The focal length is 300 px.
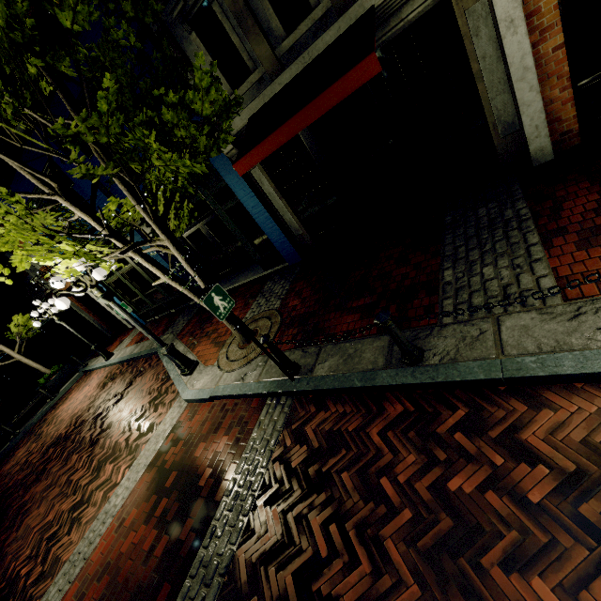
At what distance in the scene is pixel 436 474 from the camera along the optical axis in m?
2.82

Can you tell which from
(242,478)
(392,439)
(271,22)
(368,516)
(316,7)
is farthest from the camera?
(271,22)

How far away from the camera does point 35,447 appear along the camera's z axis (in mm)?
10852

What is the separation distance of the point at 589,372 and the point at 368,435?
2158 mm

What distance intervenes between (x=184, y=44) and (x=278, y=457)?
8146 mm

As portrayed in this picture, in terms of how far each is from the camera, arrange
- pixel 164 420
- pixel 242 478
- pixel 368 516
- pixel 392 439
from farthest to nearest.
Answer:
1. pixel 164 420
2. pixel 242 478
3. pixel 392 439
4. pixel 368 516

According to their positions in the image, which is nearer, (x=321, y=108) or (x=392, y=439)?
(x=392, y=439)

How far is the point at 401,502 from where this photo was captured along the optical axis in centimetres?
282

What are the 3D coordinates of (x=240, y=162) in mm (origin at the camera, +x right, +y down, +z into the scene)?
(-1126, -2597, 5672)

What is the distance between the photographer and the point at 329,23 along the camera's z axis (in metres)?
5.34

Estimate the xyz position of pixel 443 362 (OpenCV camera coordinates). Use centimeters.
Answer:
(166, 72, 348)

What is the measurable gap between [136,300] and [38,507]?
871cm

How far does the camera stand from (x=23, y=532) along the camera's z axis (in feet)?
21.9

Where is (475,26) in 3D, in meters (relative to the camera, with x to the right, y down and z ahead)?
(2.73, -4.27, 4.69)

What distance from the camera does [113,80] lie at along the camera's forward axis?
9.48 ft

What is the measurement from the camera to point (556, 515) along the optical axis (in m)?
2.19

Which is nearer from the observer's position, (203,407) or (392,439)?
(392,439)

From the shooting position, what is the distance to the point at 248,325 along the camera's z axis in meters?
6.85

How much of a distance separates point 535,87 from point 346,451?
610cm

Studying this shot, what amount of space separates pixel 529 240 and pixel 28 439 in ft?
57.2

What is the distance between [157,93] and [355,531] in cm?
581

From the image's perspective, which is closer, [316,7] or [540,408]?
[540,408]

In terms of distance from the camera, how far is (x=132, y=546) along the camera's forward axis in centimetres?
442
